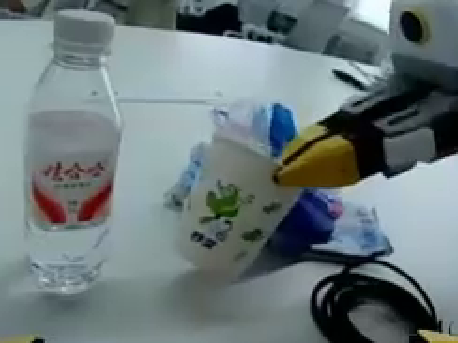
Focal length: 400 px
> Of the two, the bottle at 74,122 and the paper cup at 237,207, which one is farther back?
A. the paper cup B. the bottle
A
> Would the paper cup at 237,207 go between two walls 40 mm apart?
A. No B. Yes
A
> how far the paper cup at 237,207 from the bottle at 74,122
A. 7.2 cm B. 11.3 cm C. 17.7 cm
B
